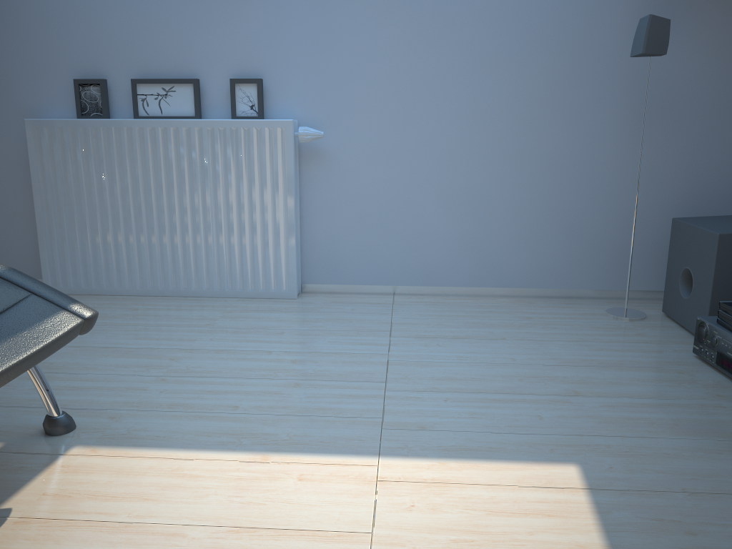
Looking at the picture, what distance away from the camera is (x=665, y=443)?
5.16 ft

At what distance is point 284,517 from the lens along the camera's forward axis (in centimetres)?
127

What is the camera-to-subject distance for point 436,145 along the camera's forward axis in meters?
2.83

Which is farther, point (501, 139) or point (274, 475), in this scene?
point (501, 139)

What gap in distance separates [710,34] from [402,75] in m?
1.30

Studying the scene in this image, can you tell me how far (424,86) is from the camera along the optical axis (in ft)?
9.10

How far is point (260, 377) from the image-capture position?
199 centimetres

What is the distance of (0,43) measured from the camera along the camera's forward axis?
285 cm

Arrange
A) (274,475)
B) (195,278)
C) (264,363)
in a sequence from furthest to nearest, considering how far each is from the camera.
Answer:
(195,278)
(264,363)
(274,475)

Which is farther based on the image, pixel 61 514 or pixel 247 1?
pixel 247 1

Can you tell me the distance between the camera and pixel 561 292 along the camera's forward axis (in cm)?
294

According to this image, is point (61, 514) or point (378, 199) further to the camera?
point (378, 199)

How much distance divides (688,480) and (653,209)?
5.58ft

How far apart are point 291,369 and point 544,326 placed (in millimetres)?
1057

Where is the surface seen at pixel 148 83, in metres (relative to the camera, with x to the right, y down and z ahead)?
(-0.96, -0.84, 2.80)

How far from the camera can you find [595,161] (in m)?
2.80

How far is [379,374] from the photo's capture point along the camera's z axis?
2.01m

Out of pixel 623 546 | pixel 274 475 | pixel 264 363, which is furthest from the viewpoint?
pixel 264 363

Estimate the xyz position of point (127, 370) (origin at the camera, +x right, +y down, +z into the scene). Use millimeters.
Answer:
(-766, 309, 2036)

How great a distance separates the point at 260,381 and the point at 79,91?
173cm

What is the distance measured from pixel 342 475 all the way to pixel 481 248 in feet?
5.58

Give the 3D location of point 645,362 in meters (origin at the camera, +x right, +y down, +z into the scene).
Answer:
(0.94, 0.30, 2.12)

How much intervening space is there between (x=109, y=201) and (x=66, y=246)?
11.9 inches
